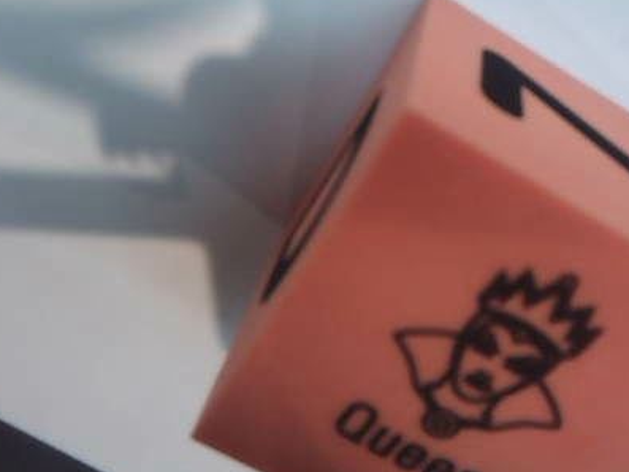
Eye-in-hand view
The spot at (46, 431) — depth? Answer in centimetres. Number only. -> 17.4
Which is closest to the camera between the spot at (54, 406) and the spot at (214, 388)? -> spot at (214, 388)
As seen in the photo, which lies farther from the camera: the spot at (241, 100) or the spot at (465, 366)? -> spot at (241, 100)
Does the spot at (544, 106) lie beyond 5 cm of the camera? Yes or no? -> yes
